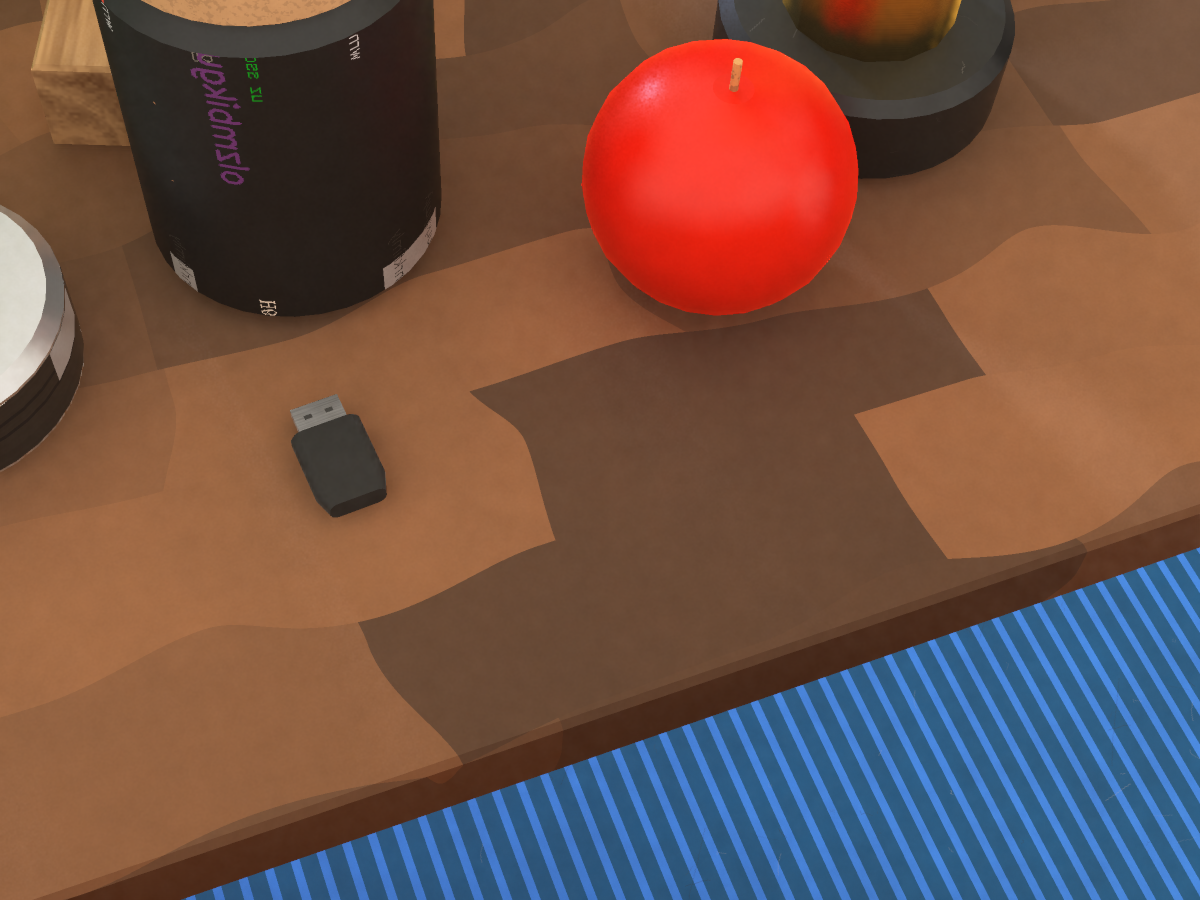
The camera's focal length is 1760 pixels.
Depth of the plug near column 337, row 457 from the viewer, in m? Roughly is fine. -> About 0.48 m from the camera.
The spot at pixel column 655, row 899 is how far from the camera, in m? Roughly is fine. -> 1.33 m or so.
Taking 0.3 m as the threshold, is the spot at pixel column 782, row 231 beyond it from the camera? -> Yes
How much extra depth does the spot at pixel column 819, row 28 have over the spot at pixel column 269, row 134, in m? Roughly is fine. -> It's 0.09 m deeper.
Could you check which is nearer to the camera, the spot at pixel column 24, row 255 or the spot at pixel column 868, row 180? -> The spot at pixel column 24, row 255 is the nearer one.
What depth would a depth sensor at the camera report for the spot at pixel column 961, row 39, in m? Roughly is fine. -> Close to 0.54 m.
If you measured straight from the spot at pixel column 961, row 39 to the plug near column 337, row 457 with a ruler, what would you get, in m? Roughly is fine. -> I'd say 0.23 m.
